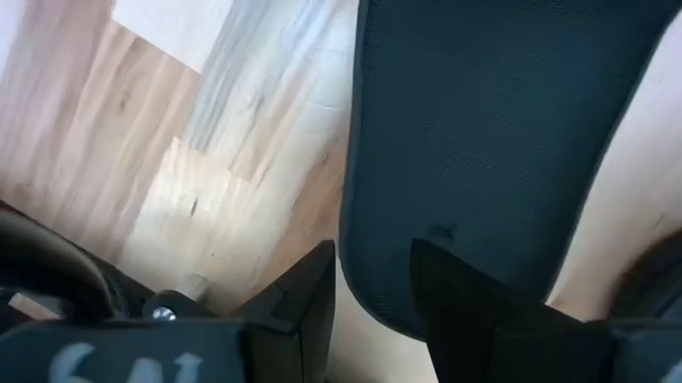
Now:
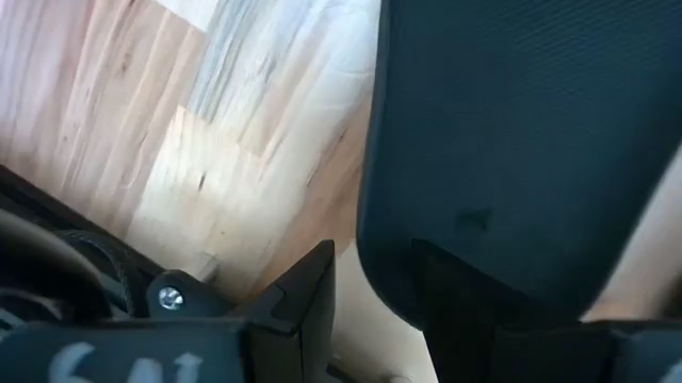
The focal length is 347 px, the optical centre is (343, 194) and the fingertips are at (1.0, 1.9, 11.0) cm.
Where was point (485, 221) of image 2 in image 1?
[452, 233]
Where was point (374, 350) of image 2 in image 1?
[359, 364]
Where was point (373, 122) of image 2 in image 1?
[352, 143]
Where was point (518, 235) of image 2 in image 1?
[480, 245]
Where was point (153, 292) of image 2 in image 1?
[148, 311]
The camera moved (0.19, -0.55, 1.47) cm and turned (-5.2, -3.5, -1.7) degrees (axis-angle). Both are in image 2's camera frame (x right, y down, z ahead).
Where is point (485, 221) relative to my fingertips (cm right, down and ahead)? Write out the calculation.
In image 1: (452, 233)
Lens distortion: small
Without the rotation = (452, 233) rotated by (5.2, 3.5, 1.7) degrees = (474, 205)
Disparity in y = 205 − 221 = -16 px
Pixels from centre = 205 − 194 = 11 px
Depth = (focal length × move down − pixels from centre × move ahead) ÷ disparity = (347 × (-0.55) − 11 × 1.47) ÷ (-16) = (-190.85 − 16.17) ÷ (-16) = -207.02 ÷ (-16) = 12.9 cm
Right of the camera = (x − centre x) × depth ÷ focal length = (485 − 343) × 12.9 ÷ 347 = 5.3 cm
Down from the camera = (y − centre y) × depth ÷ focal length = (221 − 194) × 12.9 ÷ 347 = 1.0 cm
From the fingertips = (right, down, depth) − fingertips = (5.3, 1.0, 12.9) − (1.0, 1.9, 11.0) = (4.3, -0.9, 1.9) cm
Would closing now pinch that exact spot? no
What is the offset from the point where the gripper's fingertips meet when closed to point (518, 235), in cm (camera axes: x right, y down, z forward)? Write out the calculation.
In image 1: (480, 245)
Lens distortion: small
Without the rotation = (480, 245) rotated by (5.2, 3.5, 1.7) degrees = (502, 218)
Disparity in y = 218 − 235 = -17 px
Pixels from centre = 218 − 194 = 24 px
Depth = (focal length × move down − pixels from centre × move ahead) ÷ disparity = (347 × (-0.55) − 24 × 1.47) ÷ (-17) = (-190.85 − 35.28) ÷ (-17) = -226.13 ÷ (-17) = 13.3 cm
Right of the camera = (x − centre x) × depth ÷ focal length = (518 − 343) × 13.3 ÷ 347 = 6.7 cm
Down from the camera = (y − centre y) × depth ÷ focal length = (235 − 194) × 13.3 ÷ 347 = 1.6 cm
From the fingertips = (right, down, depth) − fingertips = (6.7, 1.6, 13.3) − (1.0, 1.9, 11.0) = (5.7, -0.3, 2.3) cm
Would closing now pinch that exact spot? no
